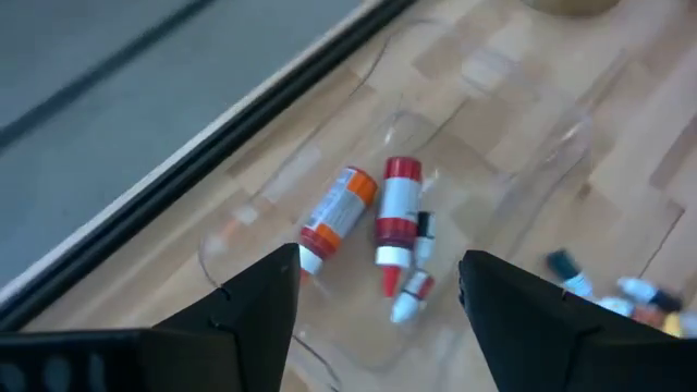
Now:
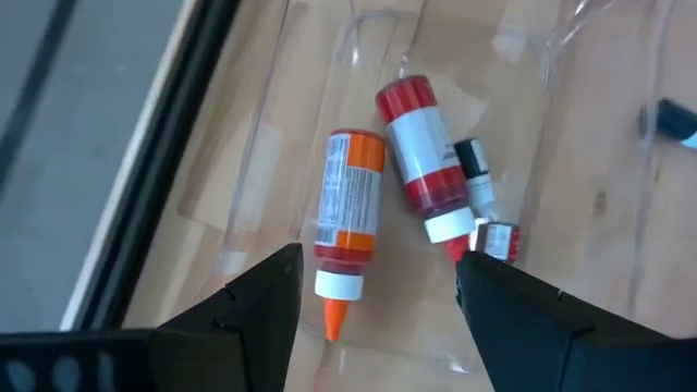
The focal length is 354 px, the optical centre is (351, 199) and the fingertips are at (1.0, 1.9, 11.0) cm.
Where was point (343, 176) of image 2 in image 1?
[340, 192]
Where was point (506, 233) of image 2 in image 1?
[422, 278]
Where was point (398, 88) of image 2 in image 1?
[401, 161]
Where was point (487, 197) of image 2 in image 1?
[424, 253]
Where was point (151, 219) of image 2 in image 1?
[199, 175]
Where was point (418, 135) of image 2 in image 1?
[399, 193]
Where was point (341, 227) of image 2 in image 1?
[323, 220]
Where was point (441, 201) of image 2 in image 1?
[394, 237]
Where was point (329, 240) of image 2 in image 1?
[312, 225]
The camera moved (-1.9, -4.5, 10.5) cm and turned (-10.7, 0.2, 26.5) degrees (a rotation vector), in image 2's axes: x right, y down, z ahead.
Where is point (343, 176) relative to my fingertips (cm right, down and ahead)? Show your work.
Match in image 1: (340, 192)
Lens distortion: small
With the camera's turn undone = (340, 192) rotated by (10.7, -0.2, -26.5) degrees = (321, 133)
Parallax in y = 133 - 176 = -43 px
Pixels from centre = 133 - 199 = -66 px
Depth = (focal length * move down - pixels from centre * move ahead) / parallax = (354 * (-4.5) - (-66) * 10.5) / (-43) = (-1593 - (-693)) / (-43) = -900 / (-43) = 20.9 cm
Right of the camera = (x - centre x) * depth / focal length = (343 - 351) * 20.9 / 354 = -0.5 cm
Down from the camera = (y - centre y) * depth / focal length = (176 - 199) * 20.9 / 354 = -1.4 cm
Offset = (right, down, depth) - fingertips = (-0.5, -1.4, 20.9) - (1.0, 1.9, 11.0) = (-1.5, -3.3, 9.9) cm
Between the fingers? no
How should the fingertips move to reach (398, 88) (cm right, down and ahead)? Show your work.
Match in image 1: (401, 161)
Lens distortion: small
With the camera's turn undone = (401, 161) rotated by (10.7, -0.2, -26.5) degrees = (363, 75)
Parallax in x = 363 - 398 = -35 px
Pixels from centre = 363 - 351 = 12 px
Depth = (focal length * move right - pixels from centre * move ahead) / parallax = (354 * (-1.9) - 12 * 10.5) / (-35) = (-672.6 - 126) / (-35) = -798.6 / (-35) = 22.8 cm
Right of the camera = (x - centre x) * depth / focal length = (398 - 351) * 22.8 / 354 = 3.0 cm
Down from the camera = (y - centre y) * depth / focal length = (88 - 199) * 22.8 / 354 = -7.1 cm
Offset = (right, down, depth) - fingertips = (3.0, -7.1, 22.8) - (1.0, 1.9, 11.0) = (2.0, -9.0, 11.8) cm
Between the fingers? no
